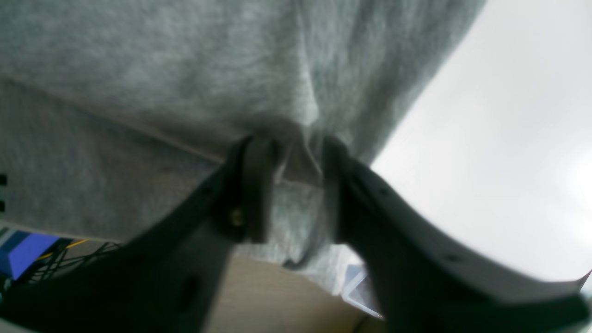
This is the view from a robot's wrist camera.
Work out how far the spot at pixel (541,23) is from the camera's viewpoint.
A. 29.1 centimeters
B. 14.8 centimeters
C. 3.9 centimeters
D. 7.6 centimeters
B.
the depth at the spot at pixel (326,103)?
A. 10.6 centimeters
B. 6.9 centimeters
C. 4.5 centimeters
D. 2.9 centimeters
A.
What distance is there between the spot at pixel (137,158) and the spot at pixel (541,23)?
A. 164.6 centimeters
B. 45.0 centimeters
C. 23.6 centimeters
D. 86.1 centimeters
C.
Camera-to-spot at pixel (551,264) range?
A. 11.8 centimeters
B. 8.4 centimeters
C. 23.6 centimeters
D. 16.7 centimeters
C.
